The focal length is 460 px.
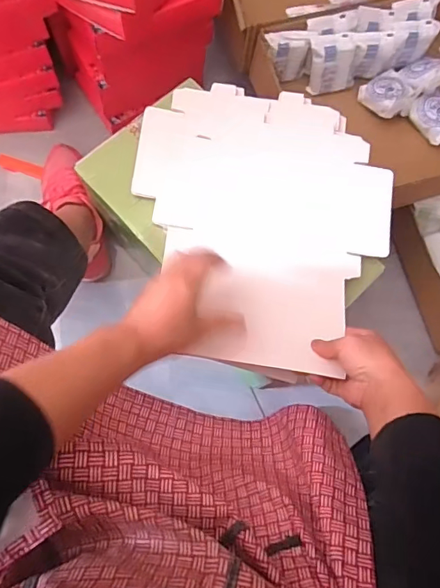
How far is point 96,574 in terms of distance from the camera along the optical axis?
0.30 meters

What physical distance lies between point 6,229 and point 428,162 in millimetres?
658

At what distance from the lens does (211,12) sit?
2.287 ft

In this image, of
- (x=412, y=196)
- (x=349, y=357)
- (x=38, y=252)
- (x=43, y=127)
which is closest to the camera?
(x=349, y=357)

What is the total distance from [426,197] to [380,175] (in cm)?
18.7

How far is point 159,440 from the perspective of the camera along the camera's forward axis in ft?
1.66

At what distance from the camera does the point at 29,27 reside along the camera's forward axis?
2.274 feet

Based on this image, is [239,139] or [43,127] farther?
[43,127]

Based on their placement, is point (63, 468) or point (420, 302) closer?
point (63, 468)

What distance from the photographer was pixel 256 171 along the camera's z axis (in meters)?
0.63

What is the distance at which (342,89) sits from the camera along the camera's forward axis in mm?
781

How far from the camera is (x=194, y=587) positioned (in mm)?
306

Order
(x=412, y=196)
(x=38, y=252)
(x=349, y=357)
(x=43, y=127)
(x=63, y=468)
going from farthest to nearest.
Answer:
(x=43, y=127), (x=412, y=196), (x=38, y=252), (x=349, y=357), (x=63, y=468)

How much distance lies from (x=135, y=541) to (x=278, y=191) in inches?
17.76

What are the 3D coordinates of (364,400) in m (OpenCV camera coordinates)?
(0.136, 0.100, 0.436)

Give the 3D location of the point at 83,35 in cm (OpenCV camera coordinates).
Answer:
(-21.9, -41.5, 74.6)

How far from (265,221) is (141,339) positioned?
0.30 meters

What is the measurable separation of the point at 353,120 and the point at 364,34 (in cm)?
12.9

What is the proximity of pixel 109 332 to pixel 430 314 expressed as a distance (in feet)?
1.99

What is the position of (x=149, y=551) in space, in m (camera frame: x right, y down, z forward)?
(-0.051, 0.188, 0.339)

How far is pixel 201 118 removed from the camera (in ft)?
2.10

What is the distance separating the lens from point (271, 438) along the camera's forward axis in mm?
528
